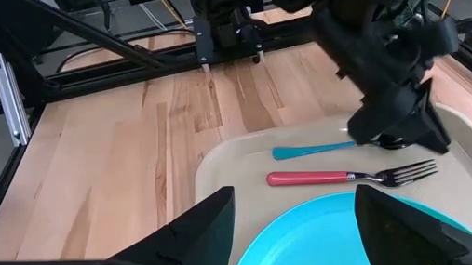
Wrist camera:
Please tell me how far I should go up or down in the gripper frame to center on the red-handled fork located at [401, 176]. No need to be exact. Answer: 10 centimetres down.
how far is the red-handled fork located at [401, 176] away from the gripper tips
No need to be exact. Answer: 28 centimetres.
